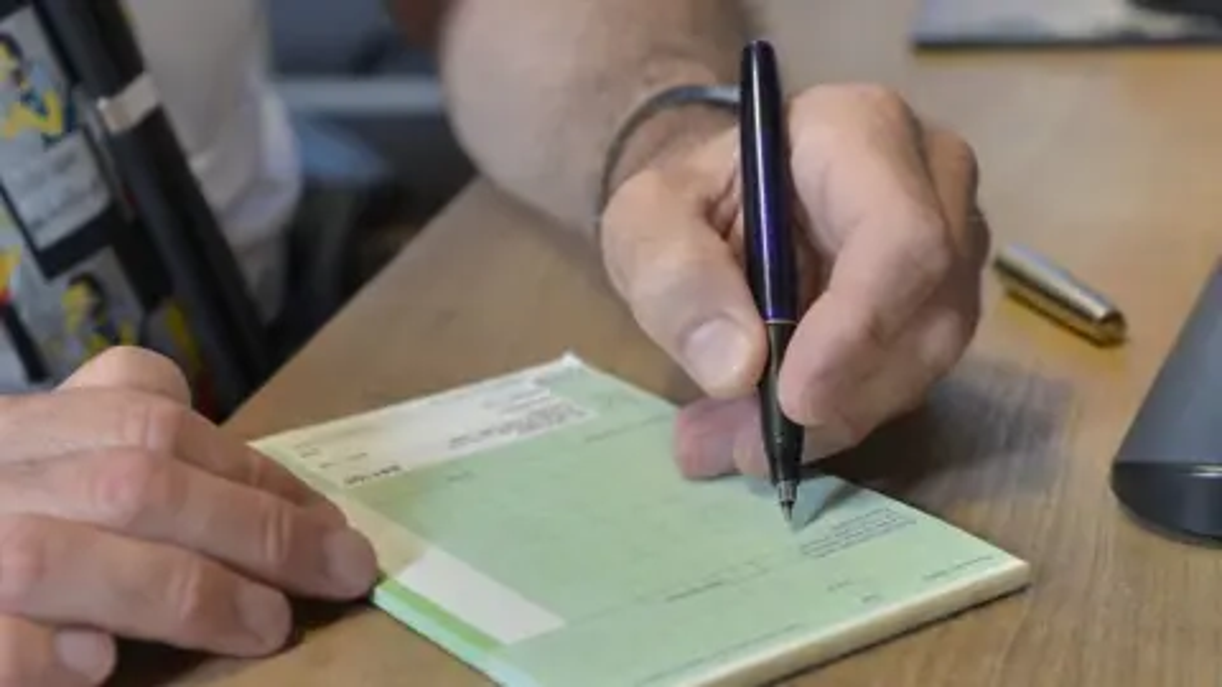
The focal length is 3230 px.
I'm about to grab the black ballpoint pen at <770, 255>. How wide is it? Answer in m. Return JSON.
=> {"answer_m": 0.010}
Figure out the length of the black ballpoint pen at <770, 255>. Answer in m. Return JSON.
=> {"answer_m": 0.121}
